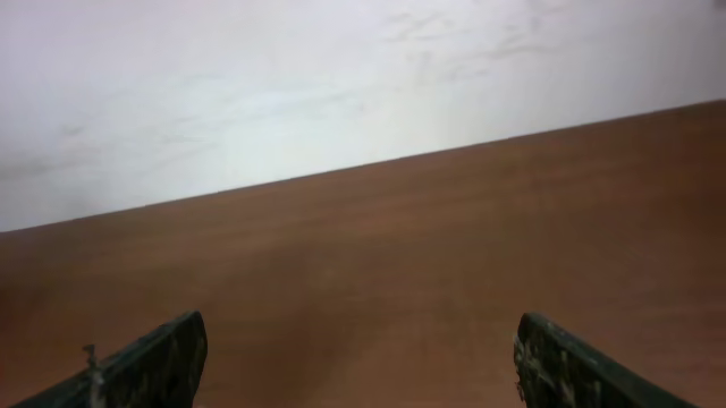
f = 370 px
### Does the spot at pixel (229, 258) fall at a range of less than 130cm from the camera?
yes

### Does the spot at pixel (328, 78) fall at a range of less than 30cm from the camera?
no

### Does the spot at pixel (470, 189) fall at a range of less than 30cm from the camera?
no

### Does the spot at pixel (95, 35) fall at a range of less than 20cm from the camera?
no

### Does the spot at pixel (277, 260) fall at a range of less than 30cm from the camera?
no

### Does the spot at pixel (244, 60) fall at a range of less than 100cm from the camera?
yes

